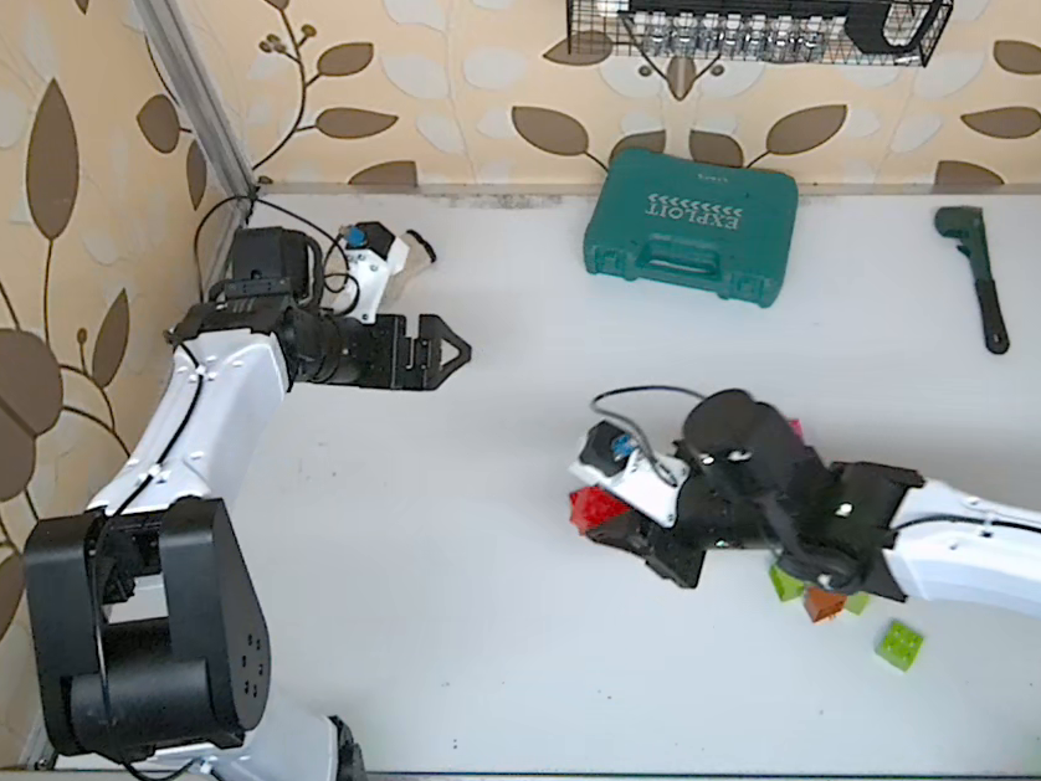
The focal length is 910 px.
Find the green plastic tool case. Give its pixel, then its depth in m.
(701, 222), 1.129 m
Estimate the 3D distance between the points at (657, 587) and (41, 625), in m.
0.418
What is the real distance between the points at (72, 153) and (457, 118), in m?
0.435
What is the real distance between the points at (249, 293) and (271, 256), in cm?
3.3
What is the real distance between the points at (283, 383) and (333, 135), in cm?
64.5
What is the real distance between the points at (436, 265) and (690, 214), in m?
0.325
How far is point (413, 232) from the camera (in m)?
1.174
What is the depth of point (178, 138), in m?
1.127
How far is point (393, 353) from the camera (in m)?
0.782
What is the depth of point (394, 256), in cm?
82.4
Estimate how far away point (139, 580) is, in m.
0.485
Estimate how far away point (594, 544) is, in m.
0.778
